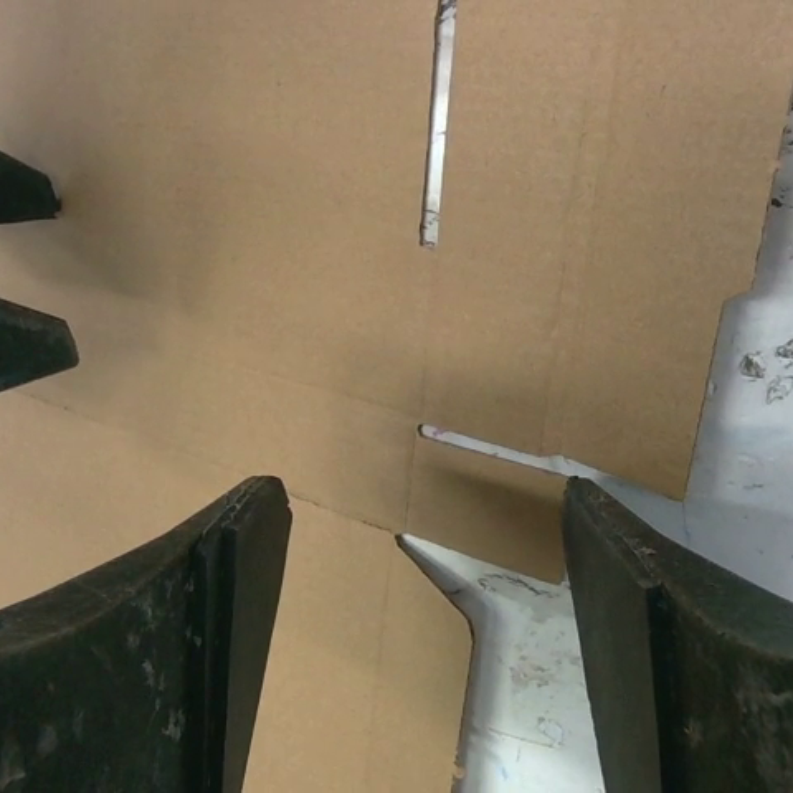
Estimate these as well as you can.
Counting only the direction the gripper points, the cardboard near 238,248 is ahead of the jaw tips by 0.068 meters.
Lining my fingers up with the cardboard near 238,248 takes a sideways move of 0.048 meters to the left.
